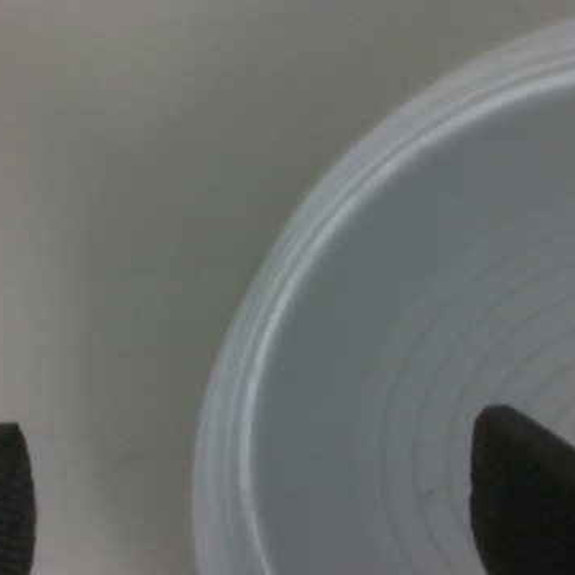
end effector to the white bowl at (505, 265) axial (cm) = 4
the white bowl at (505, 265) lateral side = right
